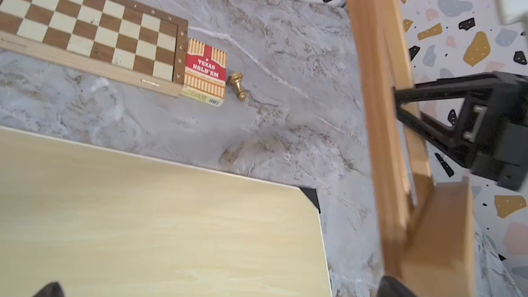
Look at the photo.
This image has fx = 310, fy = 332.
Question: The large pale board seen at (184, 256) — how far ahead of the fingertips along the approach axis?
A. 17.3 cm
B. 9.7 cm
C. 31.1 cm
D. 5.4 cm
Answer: A

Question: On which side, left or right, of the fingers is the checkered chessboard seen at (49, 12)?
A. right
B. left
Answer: B

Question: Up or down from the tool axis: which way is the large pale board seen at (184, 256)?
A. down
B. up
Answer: A

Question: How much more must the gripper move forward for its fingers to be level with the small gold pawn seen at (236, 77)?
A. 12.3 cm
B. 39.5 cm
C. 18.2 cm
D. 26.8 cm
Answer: B

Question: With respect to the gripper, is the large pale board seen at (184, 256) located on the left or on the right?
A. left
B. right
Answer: A

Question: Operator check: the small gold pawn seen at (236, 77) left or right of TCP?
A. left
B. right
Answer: B

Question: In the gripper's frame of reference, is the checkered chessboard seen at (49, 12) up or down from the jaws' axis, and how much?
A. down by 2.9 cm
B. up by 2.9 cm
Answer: B

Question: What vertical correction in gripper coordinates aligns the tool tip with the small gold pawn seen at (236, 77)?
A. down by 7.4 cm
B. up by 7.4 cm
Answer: A

